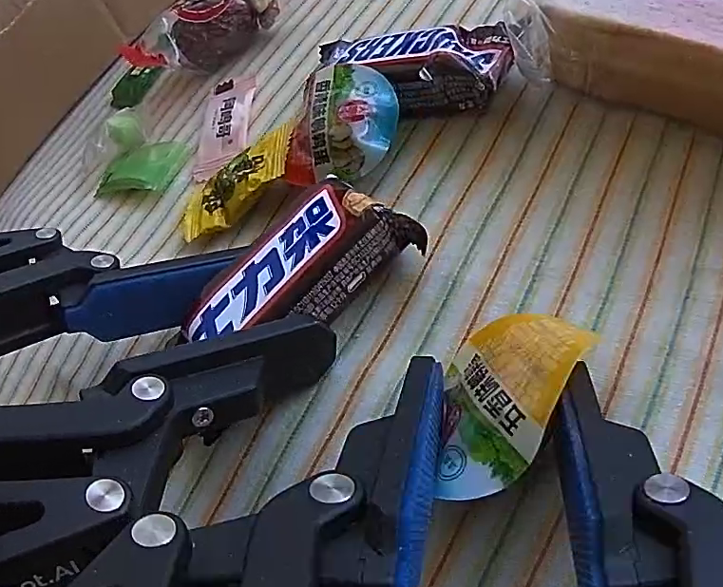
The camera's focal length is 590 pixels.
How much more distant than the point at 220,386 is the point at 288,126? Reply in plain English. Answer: That's about 6.5 cm.
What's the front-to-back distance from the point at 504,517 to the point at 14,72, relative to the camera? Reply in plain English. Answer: Estimated 12.5 cm.
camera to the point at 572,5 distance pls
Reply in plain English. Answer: Estimated at 13.0 cm.
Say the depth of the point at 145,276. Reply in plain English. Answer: It's 14.5 cm away.
